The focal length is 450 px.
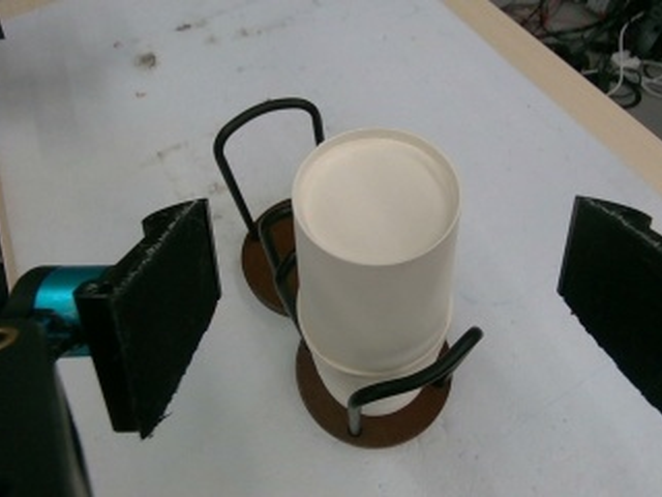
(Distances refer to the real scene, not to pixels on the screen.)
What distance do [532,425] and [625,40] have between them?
1.54 metres

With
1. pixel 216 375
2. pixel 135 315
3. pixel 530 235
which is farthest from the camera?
pixel 530 235

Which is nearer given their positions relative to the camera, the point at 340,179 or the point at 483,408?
the point at 340,179

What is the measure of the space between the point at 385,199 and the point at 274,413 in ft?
0.70

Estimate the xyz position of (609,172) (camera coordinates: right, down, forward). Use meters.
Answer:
(0.247, -0.067, 0.384)

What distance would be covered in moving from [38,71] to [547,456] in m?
0.61

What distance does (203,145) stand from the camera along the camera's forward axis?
43.6 cm

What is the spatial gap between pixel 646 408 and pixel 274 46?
0.48m

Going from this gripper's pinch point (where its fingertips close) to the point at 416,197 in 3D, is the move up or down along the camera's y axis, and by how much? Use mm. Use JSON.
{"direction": "up", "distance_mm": 23}

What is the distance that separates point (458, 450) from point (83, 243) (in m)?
0.34

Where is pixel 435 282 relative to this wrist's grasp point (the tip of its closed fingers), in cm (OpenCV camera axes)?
(2.2, 0.6, 4.5)

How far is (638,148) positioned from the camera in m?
0.41

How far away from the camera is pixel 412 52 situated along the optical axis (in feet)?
1.59

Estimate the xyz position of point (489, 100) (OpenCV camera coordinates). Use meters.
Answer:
(0.158, -0.148, 0.439)

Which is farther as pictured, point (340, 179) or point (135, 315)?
point (340, 179)

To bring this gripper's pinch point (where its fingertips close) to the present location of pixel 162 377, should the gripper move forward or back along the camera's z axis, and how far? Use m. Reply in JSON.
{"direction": "back", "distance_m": 0.029}

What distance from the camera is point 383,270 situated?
0.449 ft

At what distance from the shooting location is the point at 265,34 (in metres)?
0.52

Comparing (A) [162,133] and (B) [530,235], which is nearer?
(B) [530,235]

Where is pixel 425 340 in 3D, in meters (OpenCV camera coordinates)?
(0.040, 0.039, 0.189)

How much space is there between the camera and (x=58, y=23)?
0.56 meters

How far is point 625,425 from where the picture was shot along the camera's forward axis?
0.932 ft

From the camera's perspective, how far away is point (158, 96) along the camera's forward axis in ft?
1.56

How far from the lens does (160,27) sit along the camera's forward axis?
537mm

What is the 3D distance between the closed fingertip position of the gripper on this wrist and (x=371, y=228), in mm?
32

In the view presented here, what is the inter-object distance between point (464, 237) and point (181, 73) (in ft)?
1.15

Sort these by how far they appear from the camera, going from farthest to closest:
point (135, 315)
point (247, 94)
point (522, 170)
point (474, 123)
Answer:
point (247, 94), point (474, 123), point (522, 170), point (135, 315)
